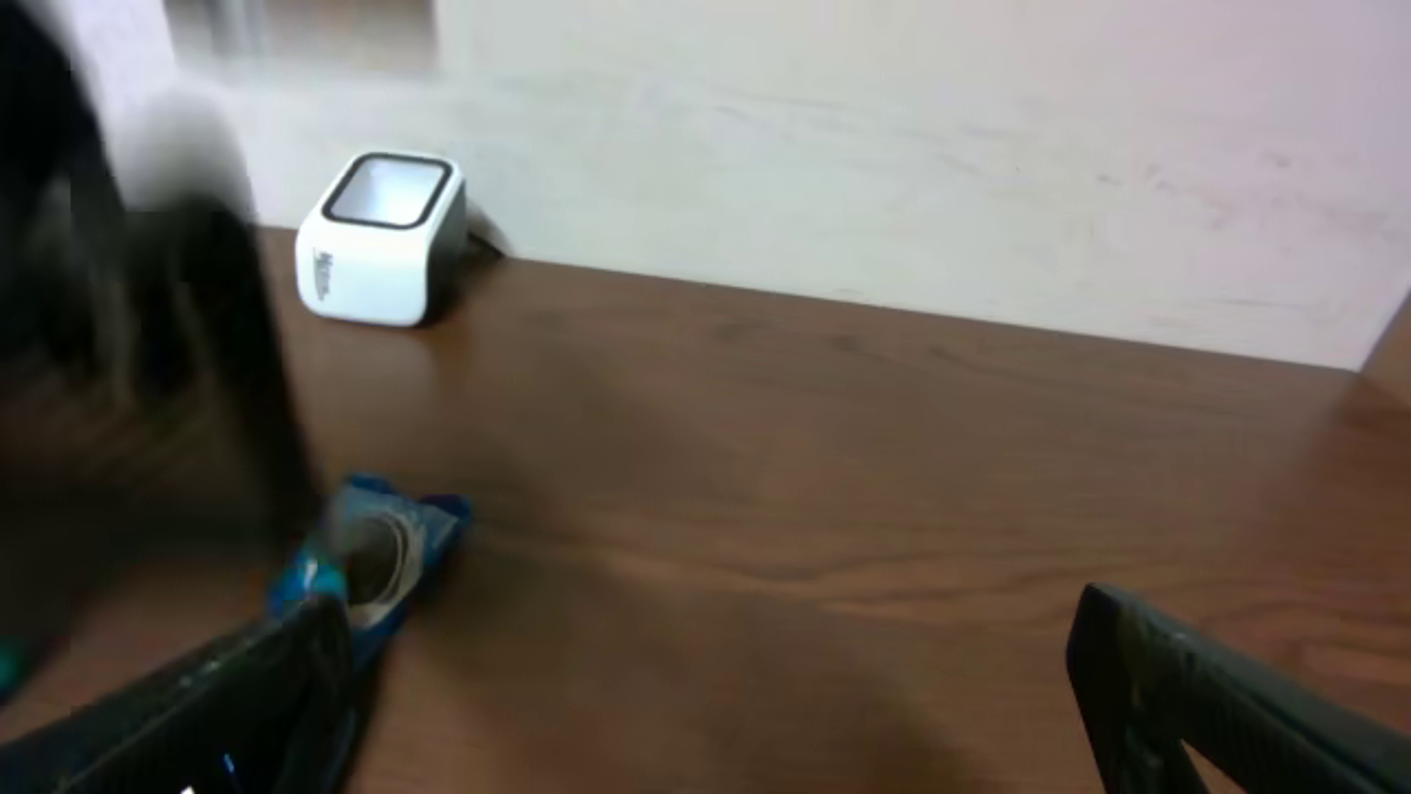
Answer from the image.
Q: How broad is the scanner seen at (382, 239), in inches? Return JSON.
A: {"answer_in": 4.2}
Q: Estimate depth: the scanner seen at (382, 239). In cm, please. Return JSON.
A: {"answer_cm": 45.0}
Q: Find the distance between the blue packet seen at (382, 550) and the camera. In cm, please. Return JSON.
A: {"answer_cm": 26.9}
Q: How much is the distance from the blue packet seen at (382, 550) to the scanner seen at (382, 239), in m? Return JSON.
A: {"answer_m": 0.252}
